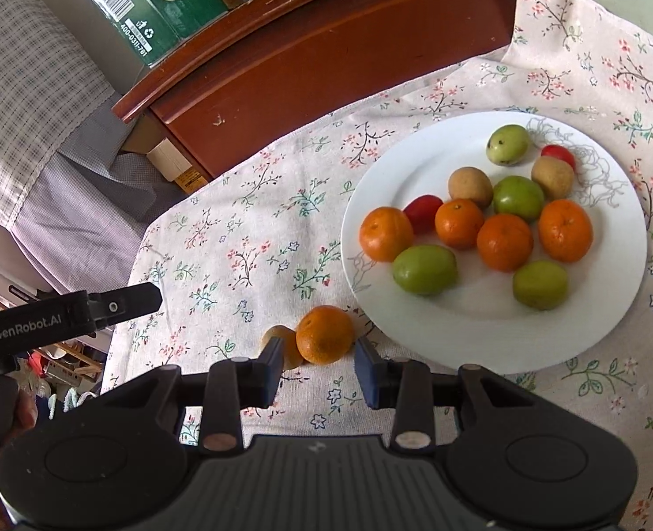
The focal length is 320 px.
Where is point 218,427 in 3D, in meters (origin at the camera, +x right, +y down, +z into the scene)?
(-0.022, 0.034, 0.061)

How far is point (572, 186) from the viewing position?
6.10 inches

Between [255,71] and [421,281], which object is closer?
[421,281]

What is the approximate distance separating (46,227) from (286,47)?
20.83 inches

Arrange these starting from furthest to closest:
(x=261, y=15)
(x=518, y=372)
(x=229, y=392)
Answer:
(x=261, y=15) > (x=518, y=372) > (x=229, y=392)

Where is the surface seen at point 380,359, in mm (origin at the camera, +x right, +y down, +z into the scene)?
(18, 31, 104)

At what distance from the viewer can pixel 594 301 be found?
0.13 m

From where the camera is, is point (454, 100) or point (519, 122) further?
point (454, 100)

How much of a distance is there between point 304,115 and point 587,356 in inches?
13.37

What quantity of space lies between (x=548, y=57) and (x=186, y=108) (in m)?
0.39

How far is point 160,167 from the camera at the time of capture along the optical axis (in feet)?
1.67

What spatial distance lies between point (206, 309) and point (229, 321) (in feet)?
0.12

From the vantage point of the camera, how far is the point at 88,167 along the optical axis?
0.43m

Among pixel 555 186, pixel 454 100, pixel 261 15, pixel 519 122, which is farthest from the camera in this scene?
pixel 454 100

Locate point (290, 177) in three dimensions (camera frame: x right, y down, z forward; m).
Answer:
(-0.036, -0.089, 0.322)

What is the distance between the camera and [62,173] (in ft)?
1.34

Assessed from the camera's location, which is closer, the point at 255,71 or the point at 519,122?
the point at 519,122

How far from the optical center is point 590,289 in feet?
0.43

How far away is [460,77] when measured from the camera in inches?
11.06

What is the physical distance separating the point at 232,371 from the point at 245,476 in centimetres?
4.3

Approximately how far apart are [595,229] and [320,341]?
17.8cm

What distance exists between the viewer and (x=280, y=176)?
0.33 meters

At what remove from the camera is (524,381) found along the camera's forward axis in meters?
0.14
